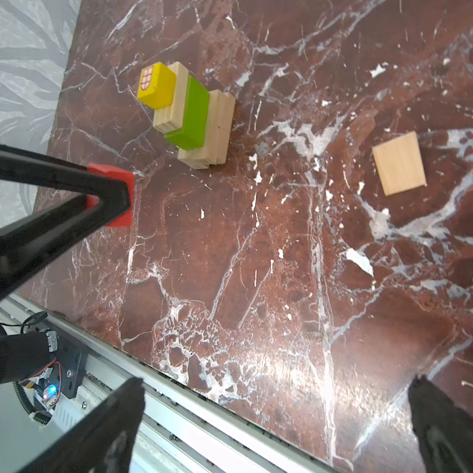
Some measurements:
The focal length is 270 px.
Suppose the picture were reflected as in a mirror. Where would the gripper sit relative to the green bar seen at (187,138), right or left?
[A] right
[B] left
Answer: B
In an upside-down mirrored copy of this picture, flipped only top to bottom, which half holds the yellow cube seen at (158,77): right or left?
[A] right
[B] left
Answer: B
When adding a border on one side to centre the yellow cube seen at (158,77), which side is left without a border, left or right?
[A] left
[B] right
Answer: B
